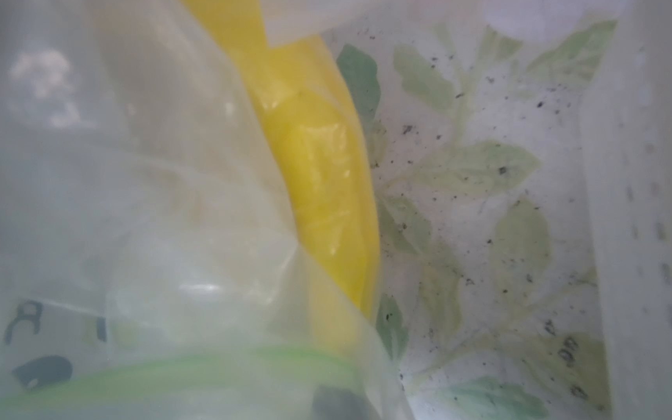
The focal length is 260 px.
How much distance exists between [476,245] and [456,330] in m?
0.04

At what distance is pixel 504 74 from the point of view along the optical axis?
0.13m

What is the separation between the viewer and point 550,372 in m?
0.12

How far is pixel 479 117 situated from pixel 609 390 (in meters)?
0.13

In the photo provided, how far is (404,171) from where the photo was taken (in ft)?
0.47

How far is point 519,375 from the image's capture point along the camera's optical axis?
121 mm

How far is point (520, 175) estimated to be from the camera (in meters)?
0.13

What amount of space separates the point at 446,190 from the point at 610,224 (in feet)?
0.23

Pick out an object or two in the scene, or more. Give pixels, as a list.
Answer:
- banana [322, 173]

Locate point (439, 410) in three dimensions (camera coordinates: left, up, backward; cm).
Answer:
(-5.3, -9.6, -12.9)

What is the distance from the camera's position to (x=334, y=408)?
0.07 m

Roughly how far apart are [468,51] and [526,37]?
26 millimetres

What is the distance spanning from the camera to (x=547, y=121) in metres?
0.13

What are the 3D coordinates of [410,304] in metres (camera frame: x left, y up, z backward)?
(-0.039, -0.047, -0.137)

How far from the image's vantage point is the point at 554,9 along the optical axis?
13.0cm
